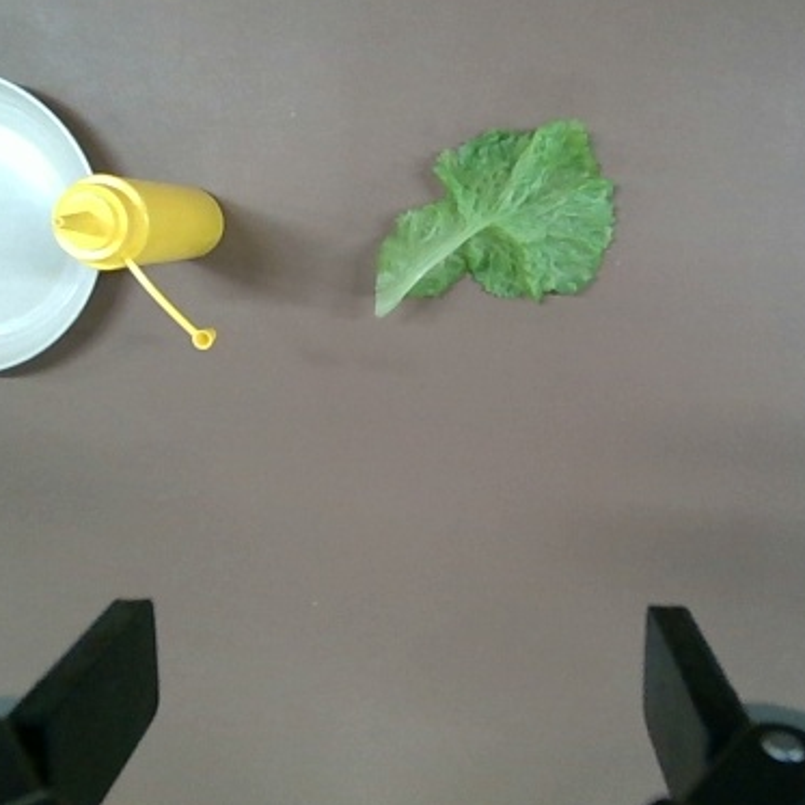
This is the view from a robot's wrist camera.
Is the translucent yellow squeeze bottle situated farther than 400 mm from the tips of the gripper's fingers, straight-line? no
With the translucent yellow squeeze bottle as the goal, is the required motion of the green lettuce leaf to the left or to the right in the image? left
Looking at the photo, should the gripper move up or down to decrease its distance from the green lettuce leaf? up
